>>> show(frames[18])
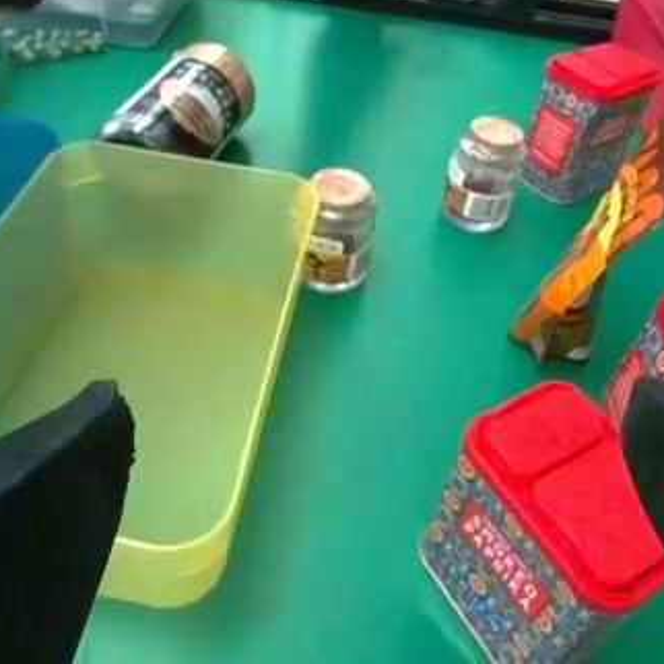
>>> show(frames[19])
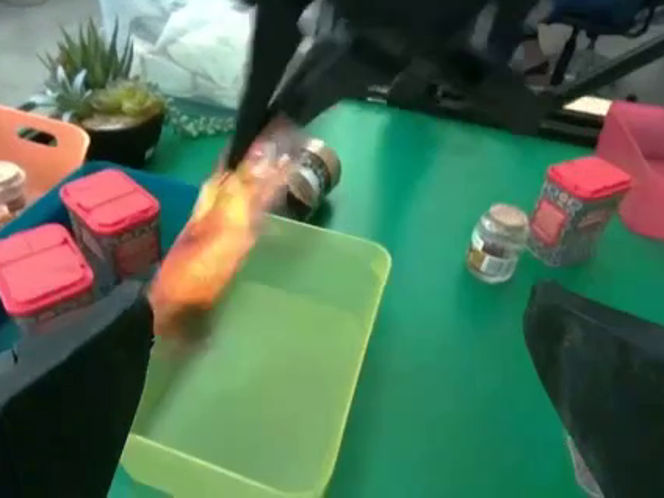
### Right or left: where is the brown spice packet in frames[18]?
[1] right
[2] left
[1] right

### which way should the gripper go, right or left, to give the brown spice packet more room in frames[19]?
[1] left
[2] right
[2] right

